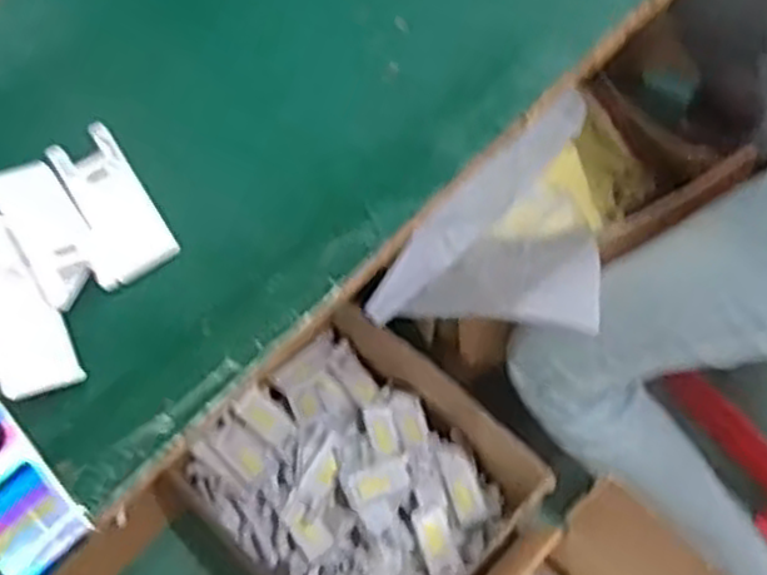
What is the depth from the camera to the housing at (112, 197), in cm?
54.7
